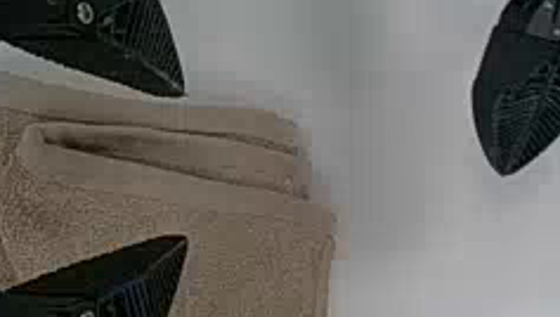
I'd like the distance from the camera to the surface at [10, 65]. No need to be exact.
29 centimeters

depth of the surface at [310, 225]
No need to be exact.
32 centimeters

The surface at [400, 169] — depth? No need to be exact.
35 centimeters

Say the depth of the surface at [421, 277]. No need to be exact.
35 centimeters

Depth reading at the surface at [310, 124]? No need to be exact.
34 centimeters

